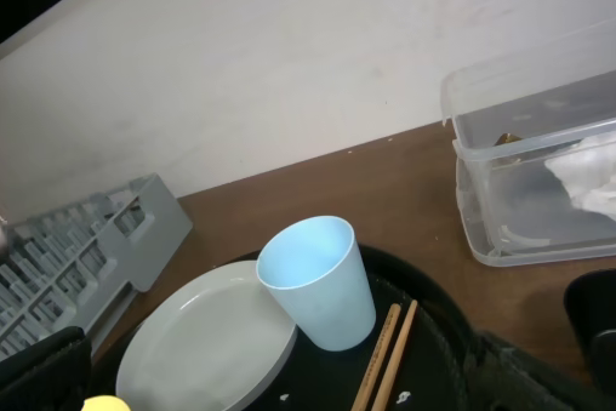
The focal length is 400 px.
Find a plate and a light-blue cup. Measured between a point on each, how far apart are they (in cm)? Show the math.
Plate: pixel (210, 347), depth ≈ 37.3 cm
Light-blue cup: pixel (329, 278), depth ≈ 25.6 cm
Offset in the image plane ≈ 13.0 cm
Depth offset = 37.3 − 25.6 = 11.7 cm
Straight-line distance = √(offset in the image plane² + depth offset²) = √(13.0² + 11.7²) = 17.5 cm
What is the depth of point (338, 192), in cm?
52.3
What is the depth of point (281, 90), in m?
0.606
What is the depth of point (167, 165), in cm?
74.9
